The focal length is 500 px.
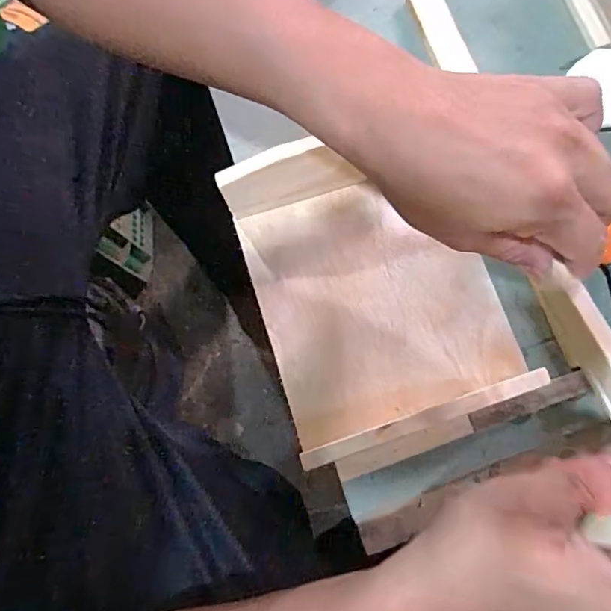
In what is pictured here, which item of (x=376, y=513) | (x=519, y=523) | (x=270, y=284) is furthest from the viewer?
(x=270, y=284)

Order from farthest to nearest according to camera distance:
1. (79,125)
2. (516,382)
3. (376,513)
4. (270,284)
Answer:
(79,125), (270,284), (376,513), (516,382)

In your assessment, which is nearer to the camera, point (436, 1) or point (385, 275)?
point (385, 275)

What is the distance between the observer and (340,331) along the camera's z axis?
1.344 ft

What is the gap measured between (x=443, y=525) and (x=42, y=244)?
503 millimetres

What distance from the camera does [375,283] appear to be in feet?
1.372

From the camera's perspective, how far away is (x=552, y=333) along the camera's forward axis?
0.394 m

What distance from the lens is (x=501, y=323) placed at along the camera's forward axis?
1.296ft

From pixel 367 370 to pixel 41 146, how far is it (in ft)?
1.297

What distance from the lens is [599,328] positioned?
0.244 m

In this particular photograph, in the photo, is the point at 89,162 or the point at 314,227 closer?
the point at 314,227

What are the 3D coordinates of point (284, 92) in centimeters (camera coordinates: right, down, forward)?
(-0.8, -10.1, 24.3)

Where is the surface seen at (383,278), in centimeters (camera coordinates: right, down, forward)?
(6.9, -2.2, 41.9)

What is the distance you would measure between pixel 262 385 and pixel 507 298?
1.845ft

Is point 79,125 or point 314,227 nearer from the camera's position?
point 314,227

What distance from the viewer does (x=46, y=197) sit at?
558 mm

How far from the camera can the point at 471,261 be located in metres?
0.410

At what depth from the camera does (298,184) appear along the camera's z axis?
0.422 metres

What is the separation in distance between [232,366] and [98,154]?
451 mm

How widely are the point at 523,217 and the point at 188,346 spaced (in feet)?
2.545

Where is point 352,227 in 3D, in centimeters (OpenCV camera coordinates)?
(4.3, -6.7, 43.3)

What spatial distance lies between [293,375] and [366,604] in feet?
0.630

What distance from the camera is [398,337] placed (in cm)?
40.4
